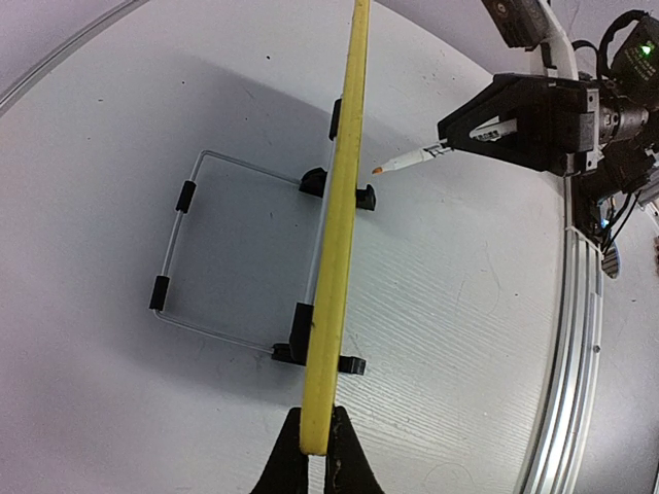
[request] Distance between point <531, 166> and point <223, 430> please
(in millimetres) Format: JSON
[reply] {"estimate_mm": 296}
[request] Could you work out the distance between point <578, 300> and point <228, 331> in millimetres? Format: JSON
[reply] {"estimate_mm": 443}
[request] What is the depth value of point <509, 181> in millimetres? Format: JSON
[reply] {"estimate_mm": 436}
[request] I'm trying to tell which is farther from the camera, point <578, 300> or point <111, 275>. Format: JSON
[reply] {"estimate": "point <578, 300>"}
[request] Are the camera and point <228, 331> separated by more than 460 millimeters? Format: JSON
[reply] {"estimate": false}
